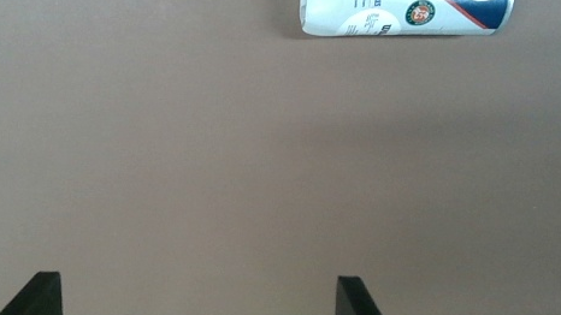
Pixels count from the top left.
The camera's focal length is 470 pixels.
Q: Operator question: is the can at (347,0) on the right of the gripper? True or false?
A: True.
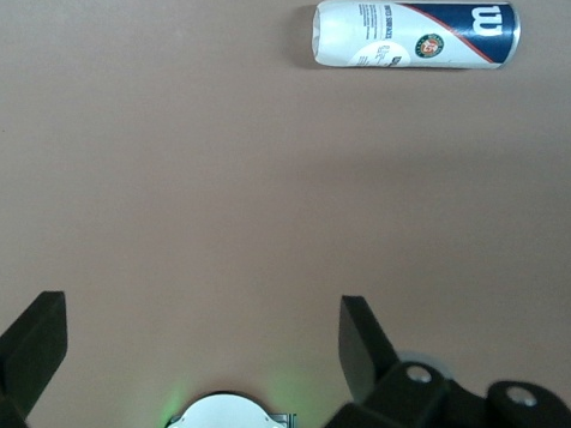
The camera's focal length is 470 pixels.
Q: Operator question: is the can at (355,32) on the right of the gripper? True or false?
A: True.
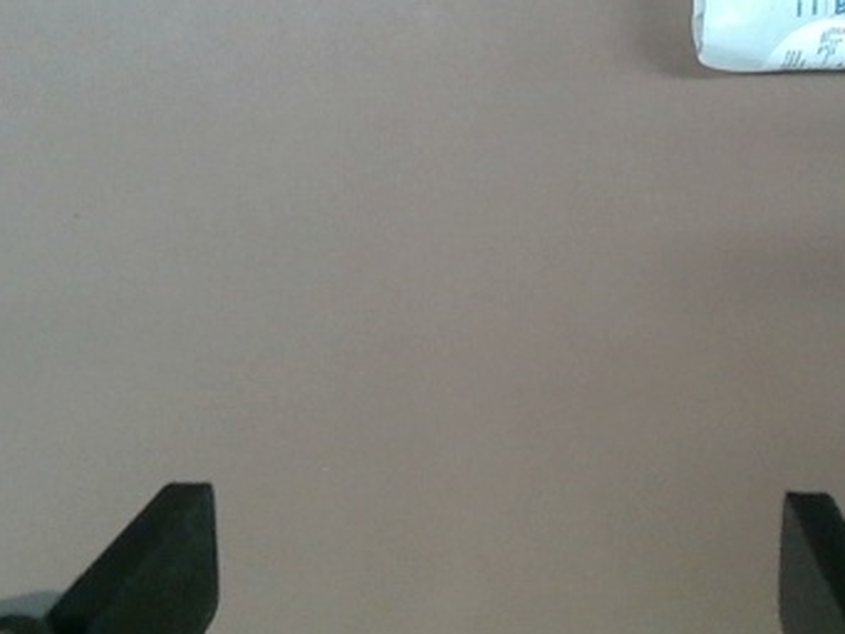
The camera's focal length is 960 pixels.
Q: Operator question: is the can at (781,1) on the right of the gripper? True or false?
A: True.
